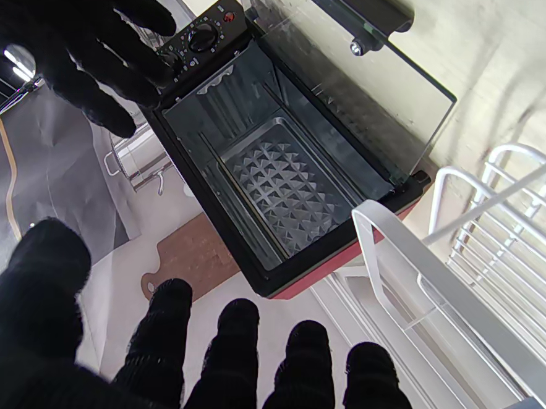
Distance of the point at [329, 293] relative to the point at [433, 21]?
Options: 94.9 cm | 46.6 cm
46.6 cm

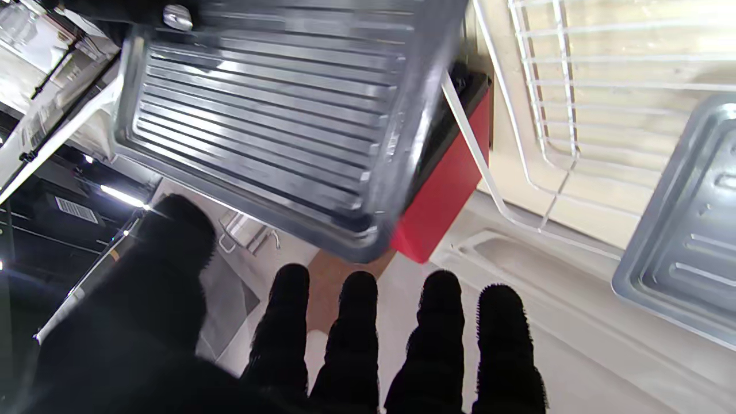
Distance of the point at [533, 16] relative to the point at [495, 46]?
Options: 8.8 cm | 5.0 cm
5.0 cm

